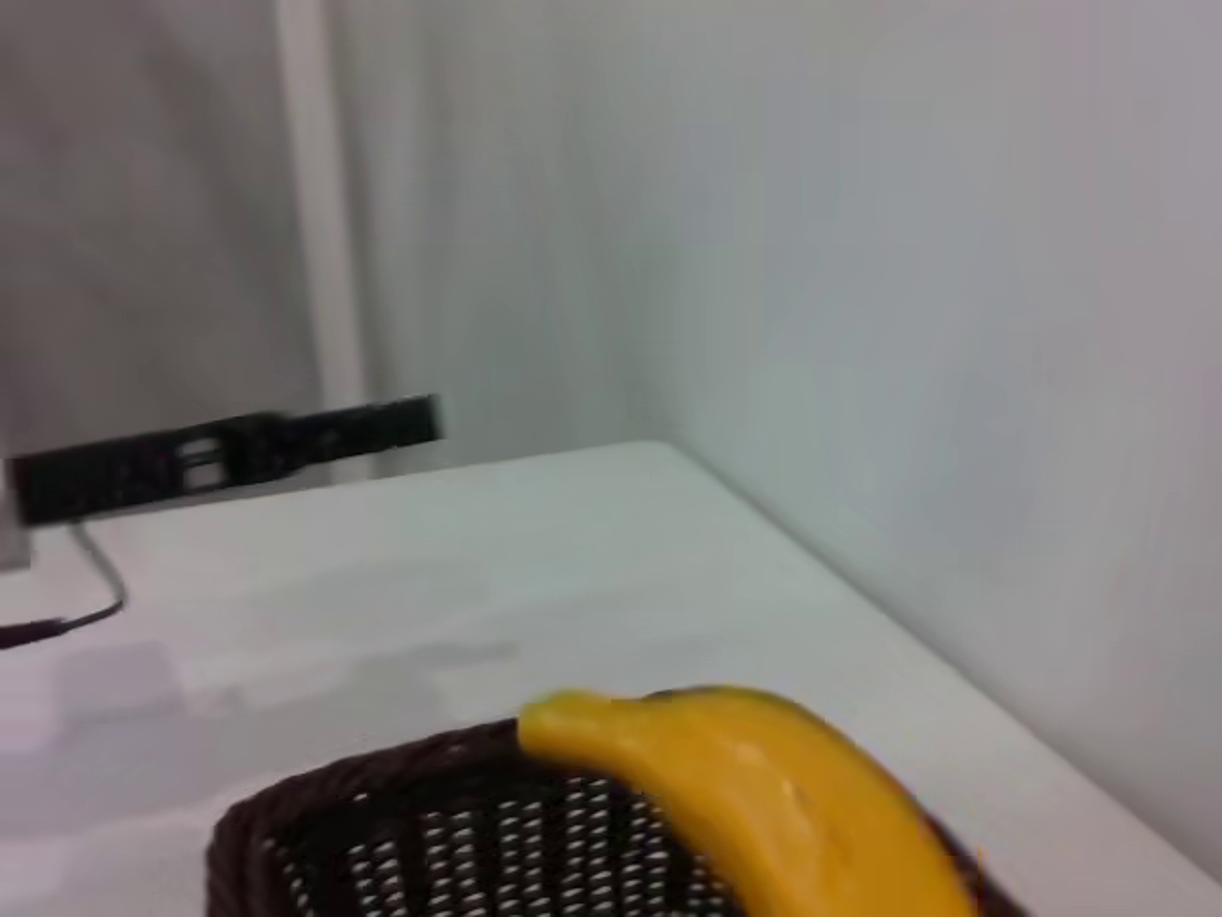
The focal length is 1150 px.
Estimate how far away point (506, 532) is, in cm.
78.2
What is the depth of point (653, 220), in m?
0.892
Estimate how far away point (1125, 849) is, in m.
0.521
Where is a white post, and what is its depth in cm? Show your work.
Pixel: (316, 211)
Edges: (296, 205), (347, 199)
Span in pixels = √((347 − 296)² + (205 − 199)²) = 51 px
Physical span ≈ 6.0 cm
Distance = focal length × physical span / span in pixels = 1150 × 6.0 / 51 = 135.3 cm
